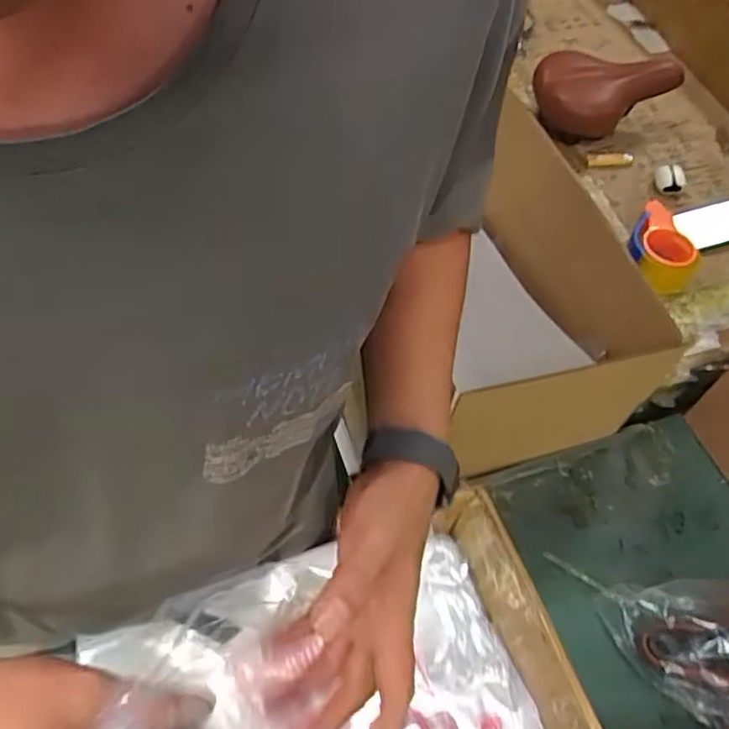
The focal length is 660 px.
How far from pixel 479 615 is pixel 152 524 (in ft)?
1.458

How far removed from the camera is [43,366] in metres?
0.236

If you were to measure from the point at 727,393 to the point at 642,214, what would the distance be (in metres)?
0.300

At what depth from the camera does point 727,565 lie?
839 mm

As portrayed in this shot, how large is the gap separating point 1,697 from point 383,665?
0.662 feet

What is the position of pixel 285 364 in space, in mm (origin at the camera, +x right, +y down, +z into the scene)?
(-35, 0, 297)

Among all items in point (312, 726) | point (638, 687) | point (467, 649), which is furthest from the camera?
point (638, 687)

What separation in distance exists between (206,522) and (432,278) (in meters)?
0.236

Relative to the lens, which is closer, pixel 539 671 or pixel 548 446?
pixel 539 671

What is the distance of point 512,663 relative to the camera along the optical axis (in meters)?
0.650

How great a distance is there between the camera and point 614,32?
1.346 m

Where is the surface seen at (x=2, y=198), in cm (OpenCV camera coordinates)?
(-10.5, -4.8, 19.2)

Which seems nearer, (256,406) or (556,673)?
(256,406)

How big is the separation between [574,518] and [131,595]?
61.9cm

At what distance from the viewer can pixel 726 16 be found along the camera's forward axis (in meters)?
1.280

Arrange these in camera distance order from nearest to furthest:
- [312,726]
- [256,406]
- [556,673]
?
[256,406]
[312,726]
[556,673]

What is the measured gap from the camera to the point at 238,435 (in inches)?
12.45

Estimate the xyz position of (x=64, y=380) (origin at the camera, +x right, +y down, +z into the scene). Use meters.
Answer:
(-0.110, 0.006, 0.244)

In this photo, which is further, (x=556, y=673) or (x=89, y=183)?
(x=556, y=673)

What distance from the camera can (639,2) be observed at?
1.422m

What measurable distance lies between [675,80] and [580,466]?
2.394ft

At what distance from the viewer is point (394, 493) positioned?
39.7cm

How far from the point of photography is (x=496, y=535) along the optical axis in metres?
0.617
